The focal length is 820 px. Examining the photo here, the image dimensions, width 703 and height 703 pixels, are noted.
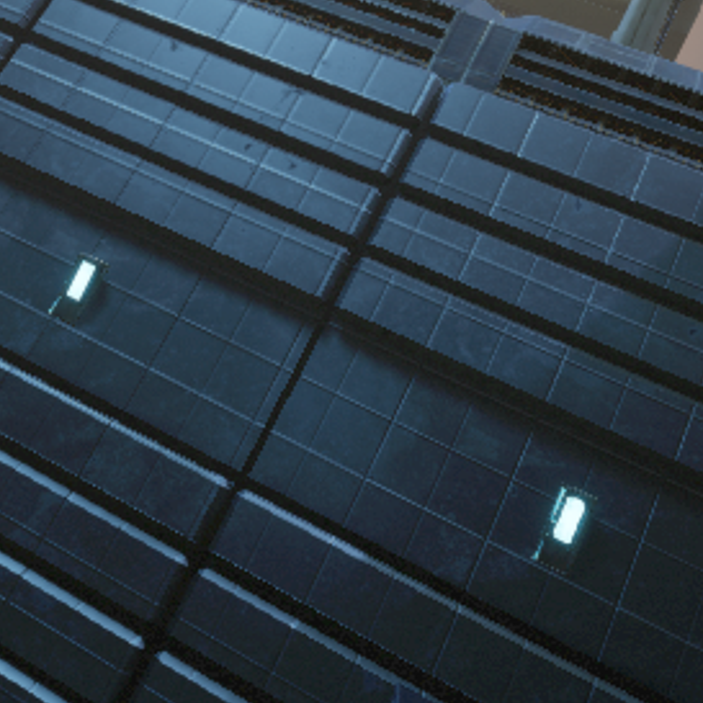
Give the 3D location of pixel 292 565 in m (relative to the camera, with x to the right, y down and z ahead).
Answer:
(-0.67, 2.31, 9.45)

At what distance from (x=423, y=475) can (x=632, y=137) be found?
535 centimetres

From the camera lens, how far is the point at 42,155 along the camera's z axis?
431 inches

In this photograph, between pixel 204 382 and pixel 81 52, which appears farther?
pixel 81 52

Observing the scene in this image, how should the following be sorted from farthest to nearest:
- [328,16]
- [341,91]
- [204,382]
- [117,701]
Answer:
[328,16] > [341,91] > [204,382] > [117,701]

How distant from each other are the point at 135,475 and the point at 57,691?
2.41m

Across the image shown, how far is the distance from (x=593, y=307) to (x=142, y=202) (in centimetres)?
588

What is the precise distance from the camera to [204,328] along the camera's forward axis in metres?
10.4

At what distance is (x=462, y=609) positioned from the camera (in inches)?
365

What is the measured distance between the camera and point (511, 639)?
9142mm

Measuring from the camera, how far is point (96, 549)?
379 inches

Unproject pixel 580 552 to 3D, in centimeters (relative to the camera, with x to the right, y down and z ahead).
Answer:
(251, 215, 951)

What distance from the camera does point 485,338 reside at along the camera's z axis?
32.6 ft

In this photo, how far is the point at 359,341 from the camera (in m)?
10.3

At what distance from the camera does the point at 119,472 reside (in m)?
9.81

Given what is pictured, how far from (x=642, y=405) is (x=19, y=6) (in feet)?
33.6

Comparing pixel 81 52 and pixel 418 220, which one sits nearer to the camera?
pixel 418 220

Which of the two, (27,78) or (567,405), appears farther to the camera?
(27,78)

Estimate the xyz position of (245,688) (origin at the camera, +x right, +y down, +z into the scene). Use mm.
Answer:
(-1162, 3586, 9381)

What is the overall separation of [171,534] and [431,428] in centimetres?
323

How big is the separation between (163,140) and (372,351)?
406cm

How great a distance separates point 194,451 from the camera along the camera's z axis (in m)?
10.3

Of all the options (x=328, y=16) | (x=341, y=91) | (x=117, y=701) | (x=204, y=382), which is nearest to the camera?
(x=117, y=701)
